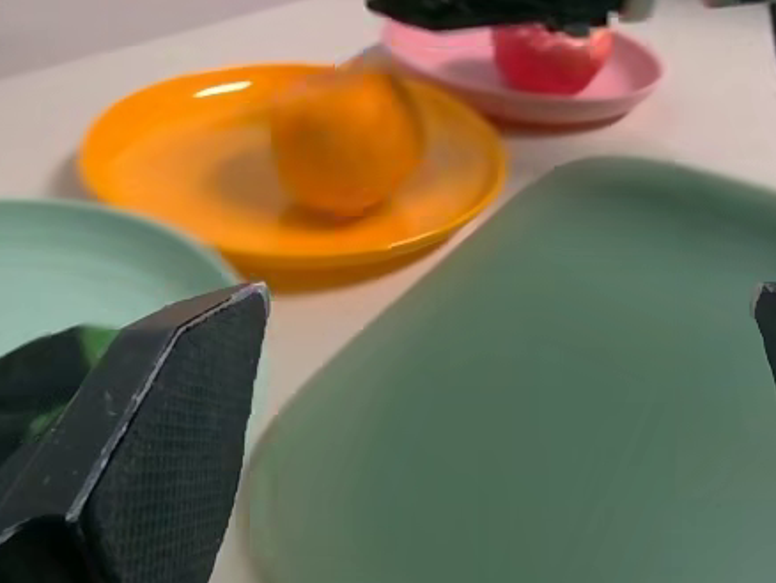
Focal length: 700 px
Determine the physical width of the orange fruit.
A. 9.7 centimetres
B. 6.2 centimetres

B.

